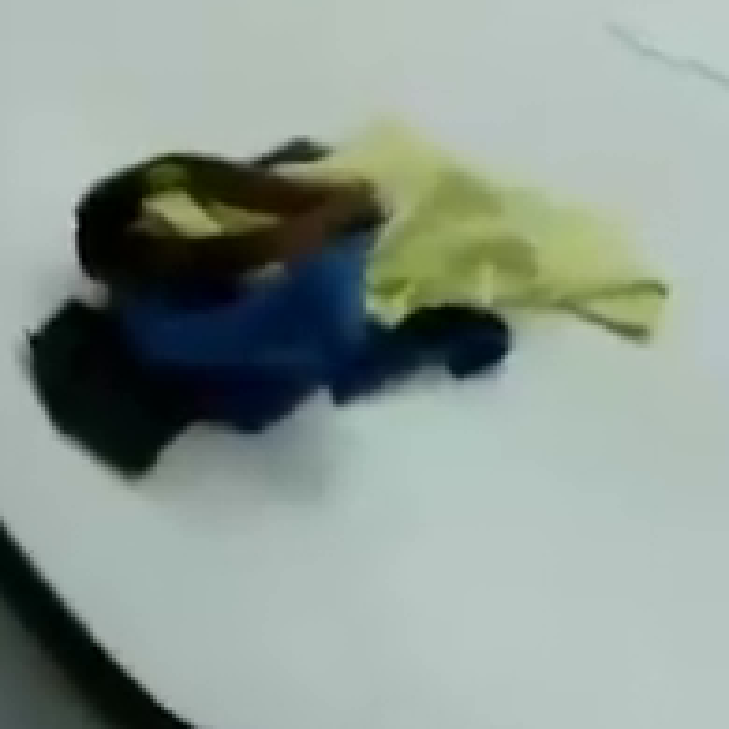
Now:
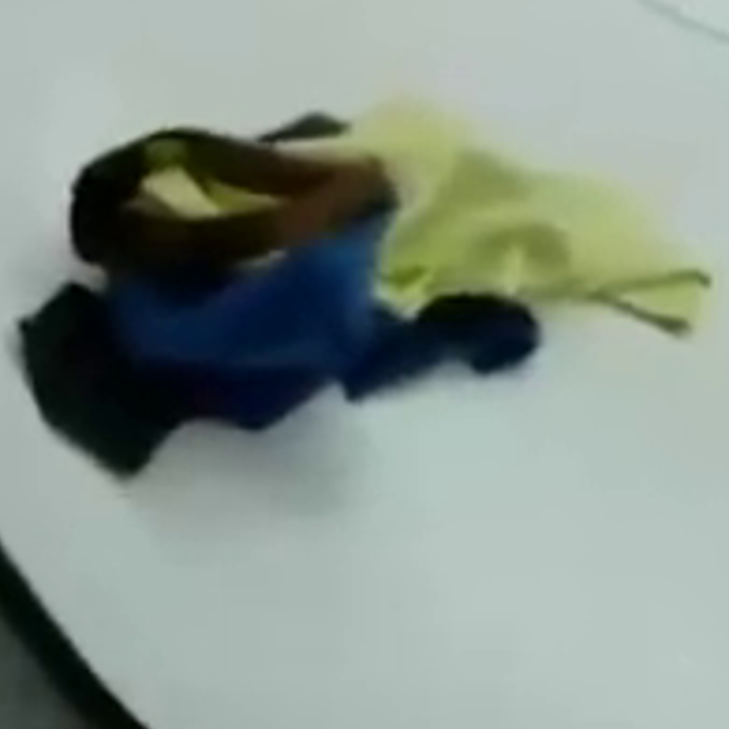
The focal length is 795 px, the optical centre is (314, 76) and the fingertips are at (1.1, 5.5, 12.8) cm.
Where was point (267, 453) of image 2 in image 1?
[265, 454]
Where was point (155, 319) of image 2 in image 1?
[164, 326]
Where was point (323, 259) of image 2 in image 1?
[319, 272]
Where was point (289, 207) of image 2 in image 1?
[286, 225]
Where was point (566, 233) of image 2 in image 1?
[536, 247]
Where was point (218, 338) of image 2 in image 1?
[226, 342]
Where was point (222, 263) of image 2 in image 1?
[226, 276]
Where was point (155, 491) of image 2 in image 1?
[161, 490]
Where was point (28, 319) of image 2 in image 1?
[35, 333]
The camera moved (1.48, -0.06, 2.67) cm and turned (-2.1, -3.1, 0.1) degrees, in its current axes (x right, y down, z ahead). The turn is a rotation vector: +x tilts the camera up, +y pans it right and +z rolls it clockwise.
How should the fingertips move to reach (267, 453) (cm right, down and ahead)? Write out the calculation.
Same point in image 1: (265, 454)
Lens distortion: noticeable, but triangulation still works here
Without the rotation = (265, 454) rotated by (2.1, 3.1, -0.1) degrees = (309, 418)
Parallax in x = 309 - 267 = 42 px
Pixels from centre = 309 - 314 = -5 px
Depth = (focal length * move right - pixels from centre * move ahead) / parallax = (795 * 1.48 - (-5) * 2.67) / 42 = (1176.6 - (-13.35)) / 42 = 1189.95 / 42 = 28.3 cm
Right of the camera ~ -1.8 cm
Down from the camera ~ 14.6 cm
From the fingertips = (right, down, depth) - fingertips = (-1.8, 14.6, 28.3) - (1.1, 5.5, 12.8) = (-2.9, 9.1, 15.5) cm
Between the fingers? no
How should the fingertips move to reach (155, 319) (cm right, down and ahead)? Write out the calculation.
Same point in image 1: (164, 326)
Lens distortion: small
Without the rotation = (164, 326) rotated by (2.1, 3.1, -0.1) degrees = (210, 293)
Parallax in x = 210 - 155 = 55 px
Pixels from centre = 210 - 314 = -104 px
Depth = (focal length * move right - pixels from centre * move ahead) / parallax = (795 * 1.48 - (-104) * 2.67) / 55 = (1176.6 - (-277.68)) / 55 = 1454.28 / 55 = 26.4 cm
Right of the camera ~ -5.6 cm
Down from the camera ~ 8.5 cm
From the fingertips = (right, down, depth) - fingertips = (-5.6, 8.5, 26.4) - (1.1, 5.5, 12.8) = (-6.7, 3.0, 13.6) cm
Between the fingers? no
